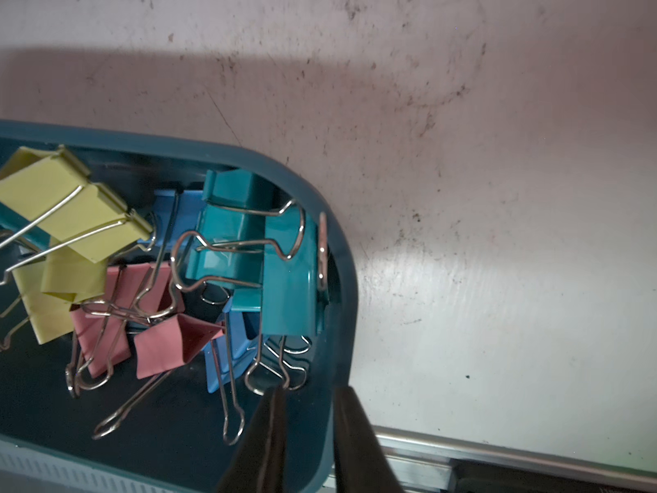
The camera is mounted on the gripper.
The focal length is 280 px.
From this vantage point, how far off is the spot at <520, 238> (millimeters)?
about 147 mm
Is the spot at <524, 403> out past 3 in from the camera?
yes
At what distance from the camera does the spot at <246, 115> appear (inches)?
about 5.6 in
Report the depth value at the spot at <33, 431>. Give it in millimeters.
about 148 mm
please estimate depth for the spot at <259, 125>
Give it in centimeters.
about 14.4 cm
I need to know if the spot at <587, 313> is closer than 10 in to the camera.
yes
